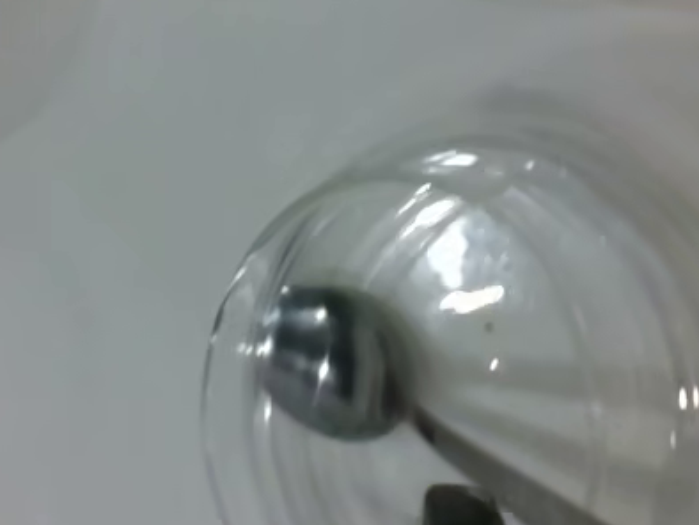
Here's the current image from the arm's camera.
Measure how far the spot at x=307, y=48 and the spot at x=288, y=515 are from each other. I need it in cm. distance from the spot at x=307, y=48 to the spot at x=288, y=515 is roughly 9.0 centimetres
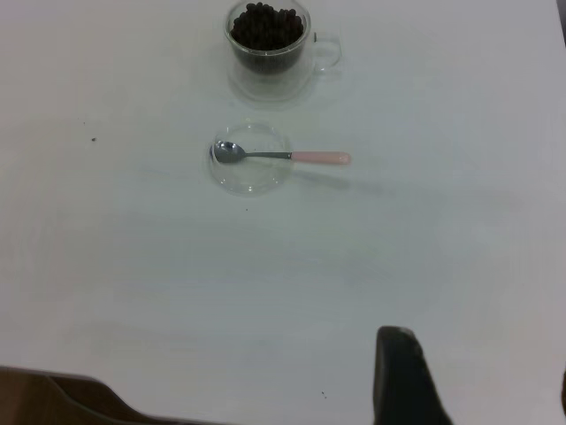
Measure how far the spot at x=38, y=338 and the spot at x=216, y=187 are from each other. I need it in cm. distance from the spot at x=38, y=338 to the spot at x=216, y=187 is roughly 21.0 centimetres
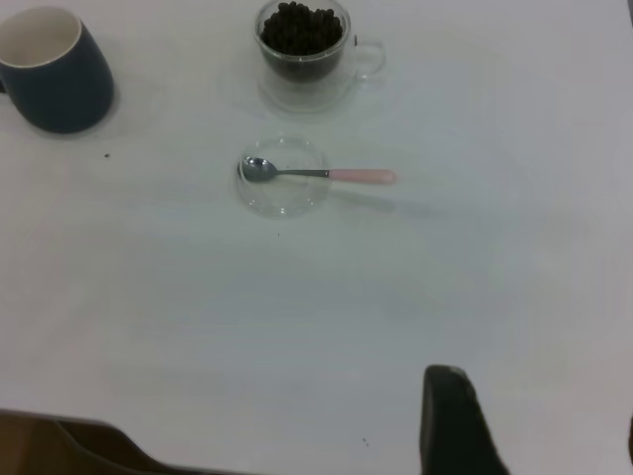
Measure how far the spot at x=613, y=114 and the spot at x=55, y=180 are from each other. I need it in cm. distance from the spot at x=613, y=114 to the spot at x=55, y=180 is roughly 52.7 centimetres
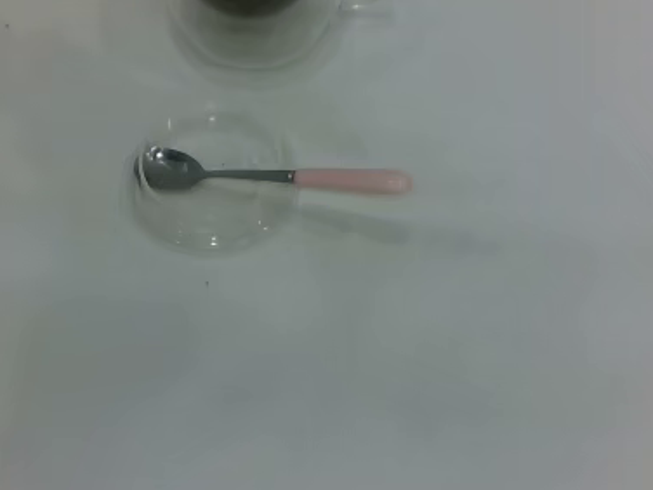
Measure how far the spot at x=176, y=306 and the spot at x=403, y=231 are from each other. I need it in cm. distance from the spot at x=176, y=306 to the spot at x=403, y=231 is roughly 12.2 centimetres
